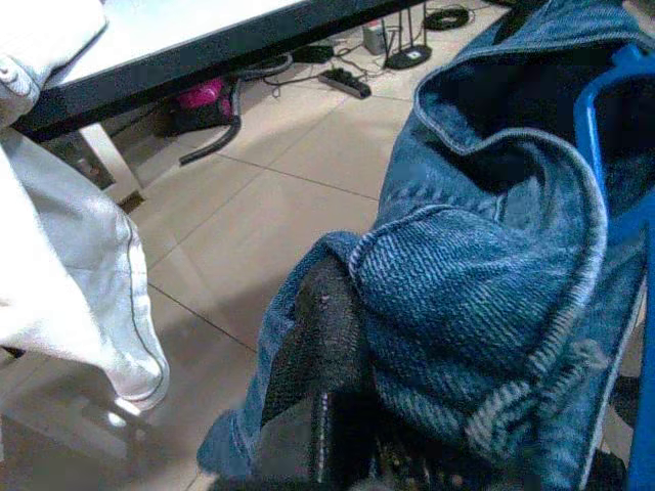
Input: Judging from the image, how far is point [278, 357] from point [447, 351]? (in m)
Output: 0.027 m
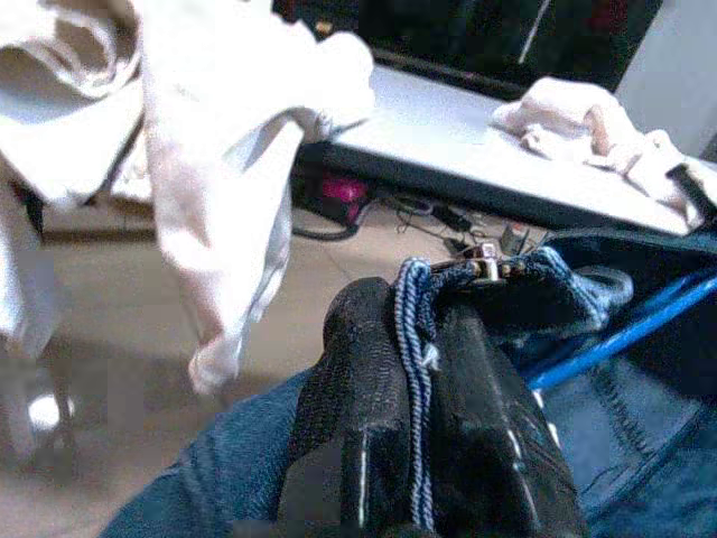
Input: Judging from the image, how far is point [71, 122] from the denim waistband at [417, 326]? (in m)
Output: 0.270 m
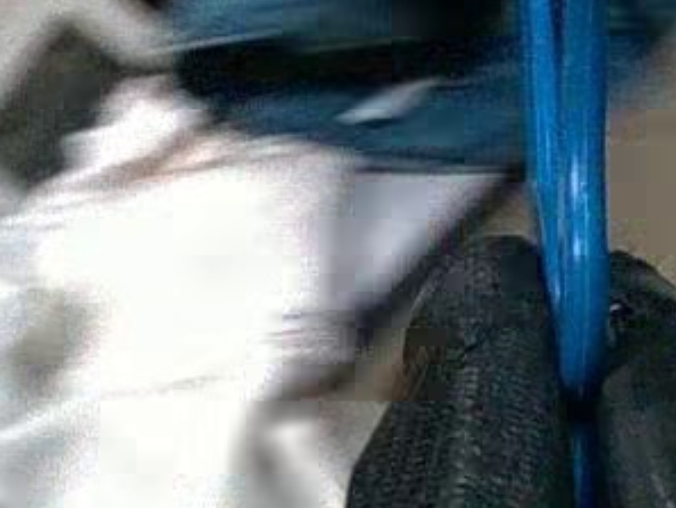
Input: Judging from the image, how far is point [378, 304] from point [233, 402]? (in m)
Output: 0.058 m
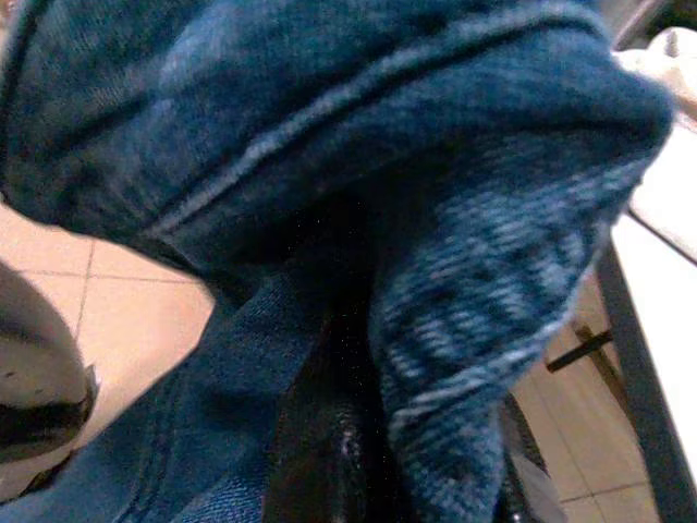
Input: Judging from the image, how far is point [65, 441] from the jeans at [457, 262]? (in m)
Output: 0.479 m
